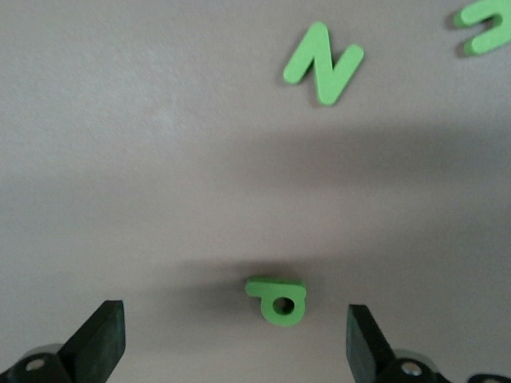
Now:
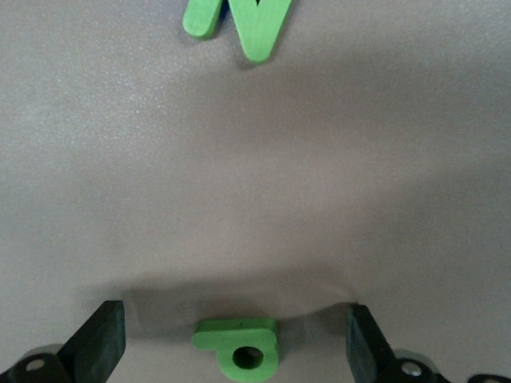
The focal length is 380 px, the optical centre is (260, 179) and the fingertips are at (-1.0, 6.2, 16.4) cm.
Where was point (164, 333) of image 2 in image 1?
[224, 283]
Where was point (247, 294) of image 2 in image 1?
[289, 262]
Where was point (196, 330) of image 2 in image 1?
[250, 281]
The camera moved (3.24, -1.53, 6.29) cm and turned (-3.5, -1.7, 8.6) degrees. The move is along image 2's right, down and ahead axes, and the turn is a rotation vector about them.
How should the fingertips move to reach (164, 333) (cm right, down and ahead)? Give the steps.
In image 1: (224, 283)
Lens distortion: small
Corrected for the turn = (224, 283) rotated by (3.5, 1.7, -8.6) degrees = (250, 262)
Shift in x = 250 - 164 = 86 px
Pixels from centre = 250 - 260 = -10 px
Depth = (focal length × move right - pixels from centre × move ahead) / shift = (380 × 3.24 - (-10) × 6.29) / 86 = (1231.2 - (-62.9)) / 86 = 1294.1 / 86 = 15.0 cm
Right of the camera = (x - centre x) × depth / focal length = (164 - 260) × 15.0 / 380 = -3.8 cm
Down from the camera = (y - centre y) × depth / focal length = (333 - 179) × 15.0 / 380 = 6.1 cm
From the fingertips = (right, down, depth) - fingertips = (-3.8, 6.1, 15.0) - (-1.0, 6.2, 16.4) = (-2.8, -0.1, -1.4) cm
Would the fingertips close on that exact spot? maybe
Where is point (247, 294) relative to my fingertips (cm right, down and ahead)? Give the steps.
In image 1: (289, 262)
Lens distortion: small
Corrected for the turn = (289, 262) rotated by (3.5, 1.7, -8.6) degrees = (310, 232)
Shift in x = 310 - 247 = 63 px
Pixels from centre = 310 - 260 = 50 px
Depth = (focal length × move right - pixels from centre × move ahead) / shift = (380 × 3.24 - 50 × 6.29) / 63 = (1231.2 - 314.5) / 63 = 916.7 / 63 = 14.6 cm
Right of the camera = (x - centre x) × depth / focal length = (247 - 260) × 14.6 / 380 = -0.5 cm
Down from the camera = (y - centre y) × depth / focal length = (294 - 179) × 14.6 / 380 = 4.4 cm
From the fingertips = (right, down, depth) - fingertips = (-0.5, 4.4, 14.6) - (-1.0, 6.2, 16.4) = (0.5, -1.8, -1.8) cm
Would the fingertips close on that exact spot? no
